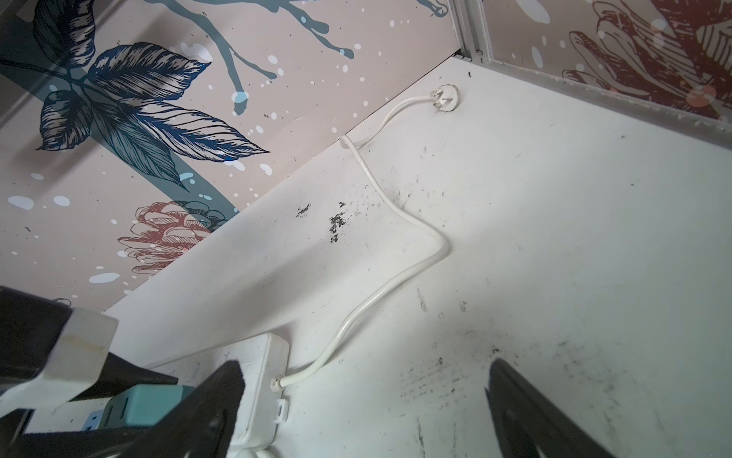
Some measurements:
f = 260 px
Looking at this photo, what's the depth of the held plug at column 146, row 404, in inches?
Approx. 7.1 in
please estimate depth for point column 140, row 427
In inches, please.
Approx. 6.9 in
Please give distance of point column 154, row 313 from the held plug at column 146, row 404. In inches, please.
Approx. 14.3 in
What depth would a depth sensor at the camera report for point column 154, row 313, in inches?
Approx. 18.3 in
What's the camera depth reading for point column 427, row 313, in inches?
Approx. 8.0 in
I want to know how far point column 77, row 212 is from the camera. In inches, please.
Approx. 20.5 in
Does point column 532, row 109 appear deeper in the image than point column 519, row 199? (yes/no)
Yes
